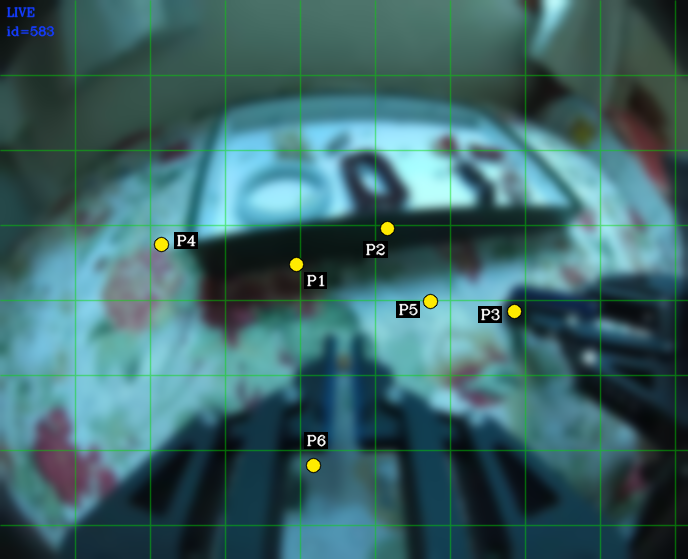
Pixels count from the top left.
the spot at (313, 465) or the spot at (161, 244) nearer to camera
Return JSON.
{"estimate": "spot at (313, 465)"}

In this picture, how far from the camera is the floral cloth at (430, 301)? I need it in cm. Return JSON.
{"estimate_cm": 15.1}

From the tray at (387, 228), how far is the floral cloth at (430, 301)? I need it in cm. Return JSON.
{"estimate_cm": 5.0}

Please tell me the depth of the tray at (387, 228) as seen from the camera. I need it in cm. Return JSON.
{"estimate_cm": 14.7}

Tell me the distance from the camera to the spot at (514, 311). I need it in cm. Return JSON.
{"estimate_cm": 13.6}

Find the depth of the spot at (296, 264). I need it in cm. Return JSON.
{"estimate_cm": 15.8}

